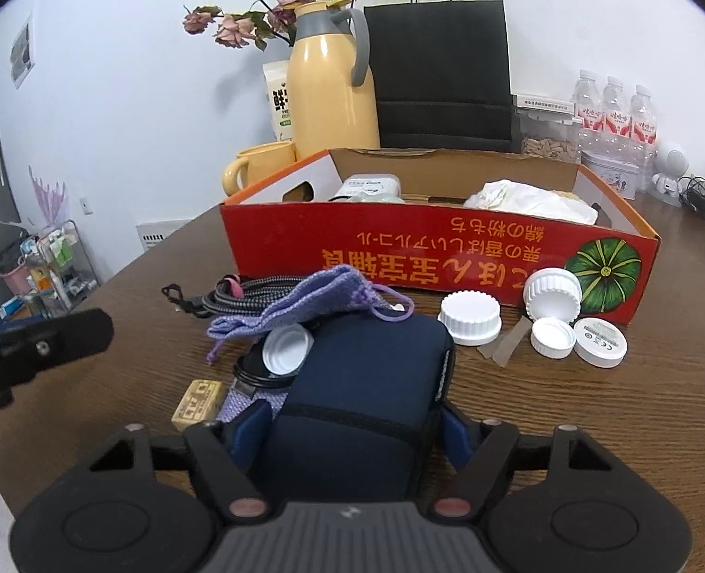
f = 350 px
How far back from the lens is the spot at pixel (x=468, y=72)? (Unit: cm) Roughly 49.1 centimeters from the viewpoint.
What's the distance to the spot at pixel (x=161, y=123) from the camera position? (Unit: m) Roughly 0.878 meters.
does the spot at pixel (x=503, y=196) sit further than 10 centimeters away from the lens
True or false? True.
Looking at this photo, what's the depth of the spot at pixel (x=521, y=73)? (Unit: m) Somewhere near 0.538 meters.
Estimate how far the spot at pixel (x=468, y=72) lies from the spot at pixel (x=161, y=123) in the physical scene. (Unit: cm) My estimate is 88.0 centimeters.
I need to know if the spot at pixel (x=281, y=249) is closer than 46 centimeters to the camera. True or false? True.
